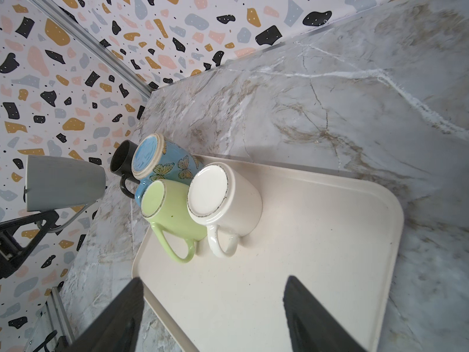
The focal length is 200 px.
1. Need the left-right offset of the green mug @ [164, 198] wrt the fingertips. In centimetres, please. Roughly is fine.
7 cm to the left.
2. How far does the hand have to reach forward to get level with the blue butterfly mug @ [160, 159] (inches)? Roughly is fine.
9 in.
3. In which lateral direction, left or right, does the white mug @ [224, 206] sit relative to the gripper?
Right.
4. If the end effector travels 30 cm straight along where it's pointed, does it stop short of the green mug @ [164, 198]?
No.
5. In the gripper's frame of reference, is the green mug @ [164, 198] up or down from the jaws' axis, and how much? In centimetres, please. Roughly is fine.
6 cm down.
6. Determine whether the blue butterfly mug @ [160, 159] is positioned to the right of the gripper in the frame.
No.
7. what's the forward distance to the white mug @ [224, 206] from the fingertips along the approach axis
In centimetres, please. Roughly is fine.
13 cm.
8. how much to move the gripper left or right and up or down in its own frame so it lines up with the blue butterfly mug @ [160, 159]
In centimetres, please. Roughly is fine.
9 cm to the left / 3 cm down.
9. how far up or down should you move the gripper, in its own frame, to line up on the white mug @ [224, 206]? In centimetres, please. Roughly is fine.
5 cm down.
